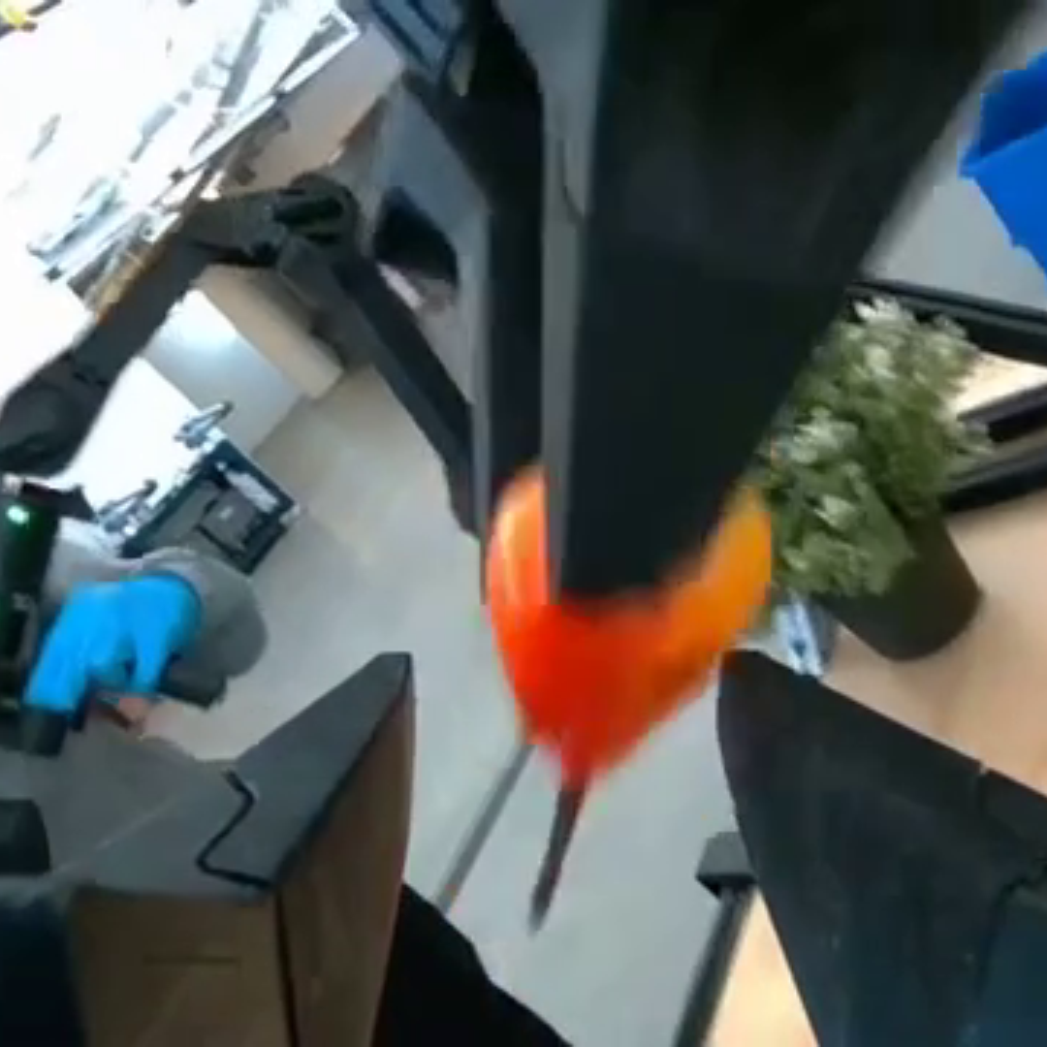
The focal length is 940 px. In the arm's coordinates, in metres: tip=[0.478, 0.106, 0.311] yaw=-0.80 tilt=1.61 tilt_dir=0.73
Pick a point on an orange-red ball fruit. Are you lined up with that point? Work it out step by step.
Orange-red ball fruit: at (632, 641)
Spot straight below the gripper: (562, 688)
Error right in the image ~ 0.010 m
Error up in the image ~ 0.002 m
Image right, in the arm's axes = (cos(yaw), sin(yaw)) = (cos(-0.80), sin(-0.80)) = (0.697, -0.717)
Image up, in the arm's axes = (-sin(yaw), cos(yaw)) = (0.717, 0.697)
Move = error right * image right + error up * image up = 0.010 * (0.697, -0.717) + 0.002 * (0.717, 0.697) = (0.008, -0.006) m
Goal = tip + move = (0.478, 0.106) + (0.008, -0.006) = (0.486, 0.100) m
Length of the move = sqrt(0.008**2 + (-0.006)**2) = 0.010 m
Lined up (within 0.02 m)? 0.010 < 0.02, so yes
